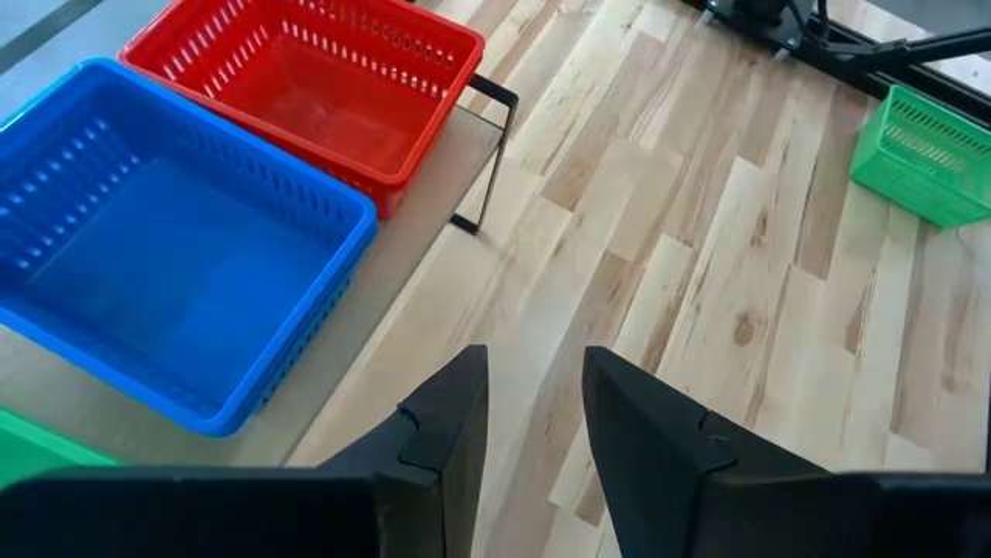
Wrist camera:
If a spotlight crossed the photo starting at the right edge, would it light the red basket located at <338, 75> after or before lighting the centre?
after

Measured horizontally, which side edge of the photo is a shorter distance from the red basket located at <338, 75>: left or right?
left

